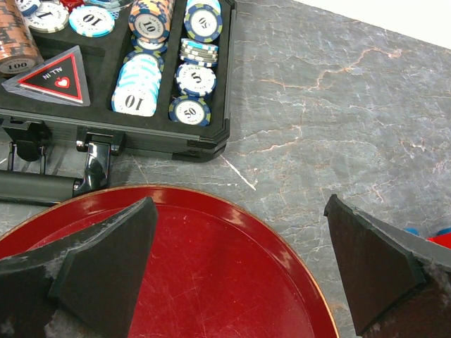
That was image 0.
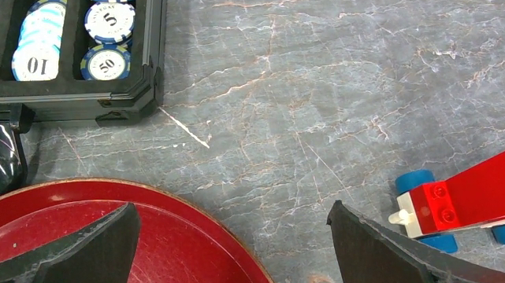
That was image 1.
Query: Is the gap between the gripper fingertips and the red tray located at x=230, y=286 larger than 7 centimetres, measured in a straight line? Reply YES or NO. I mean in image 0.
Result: YES.
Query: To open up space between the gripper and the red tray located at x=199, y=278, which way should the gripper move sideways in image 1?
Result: right
